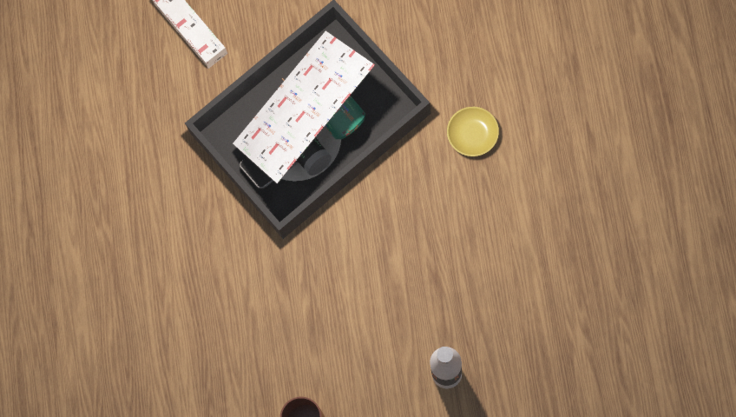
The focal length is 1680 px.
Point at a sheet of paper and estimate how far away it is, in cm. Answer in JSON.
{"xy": [302, 105], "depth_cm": 332.6}
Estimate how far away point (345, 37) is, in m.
3.504
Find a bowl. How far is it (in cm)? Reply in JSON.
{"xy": [472, 131], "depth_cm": 343.6}
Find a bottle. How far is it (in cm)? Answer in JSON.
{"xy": [446, 367], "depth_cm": 314.5}
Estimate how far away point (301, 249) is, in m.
3.400
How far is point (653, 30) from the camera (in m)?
3.470
